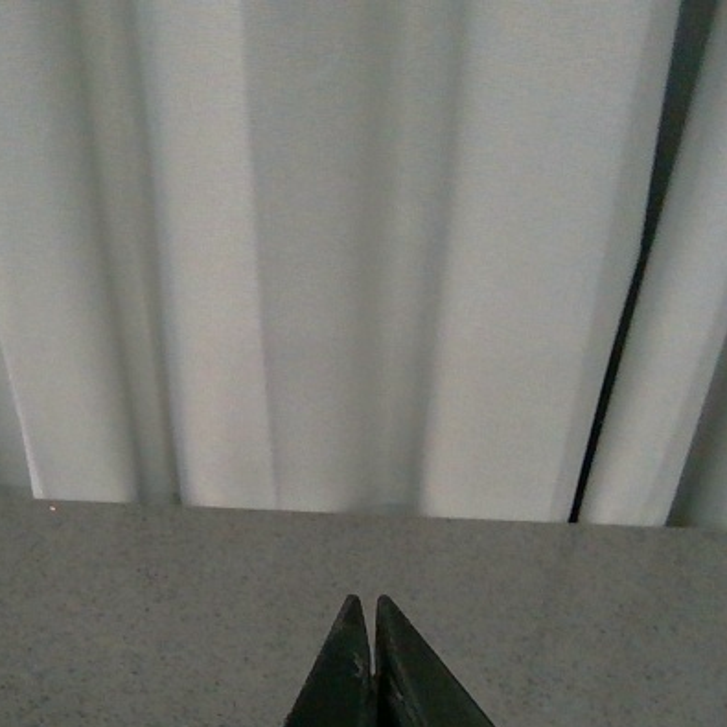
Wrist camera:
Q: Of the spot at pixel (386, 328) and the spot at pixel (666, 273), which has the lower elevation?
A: spot at pixel (386, 328)
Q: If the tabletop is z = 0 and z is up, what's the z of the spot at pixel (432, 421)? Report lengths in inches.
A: 3.3
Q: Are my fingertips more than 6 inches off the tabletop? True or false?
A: True.
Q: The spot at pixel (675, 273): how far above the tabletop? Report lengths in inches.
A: 8.0
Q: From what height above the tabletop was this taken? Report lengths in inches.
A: 14.0
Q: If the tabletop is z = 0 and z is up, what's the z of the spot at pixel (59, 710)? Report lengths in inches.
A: 0.0
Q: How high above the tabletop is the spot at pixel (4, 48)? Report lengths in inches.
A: 13.0
